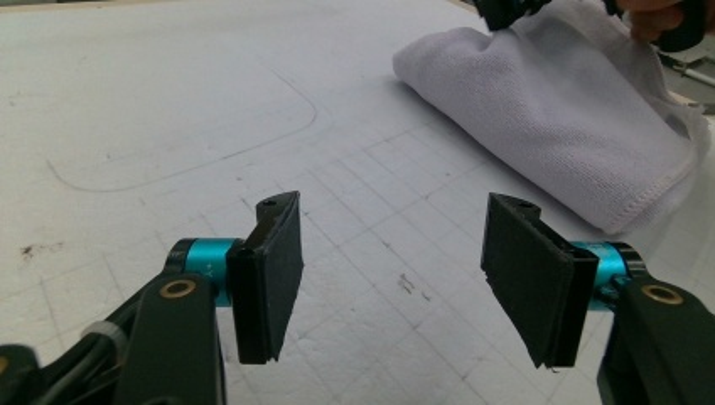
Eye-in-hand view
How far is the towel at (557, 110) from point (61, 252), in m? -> 0.253m
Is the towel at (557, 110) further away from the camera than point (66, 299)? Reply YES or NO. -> YES
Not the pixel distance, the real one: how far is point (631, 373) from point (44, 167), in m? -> 0.225m
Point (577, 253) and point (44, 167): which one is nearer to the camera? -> point (577, 253)
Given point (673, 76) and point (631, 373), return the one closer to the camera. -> point (631, 373)
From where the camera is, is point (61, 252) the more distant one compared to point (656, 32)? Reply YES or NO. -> NO
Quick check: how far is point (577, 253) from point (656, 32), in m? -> 0.270m
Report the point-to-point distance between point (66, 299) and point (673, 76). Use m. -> 3.357m
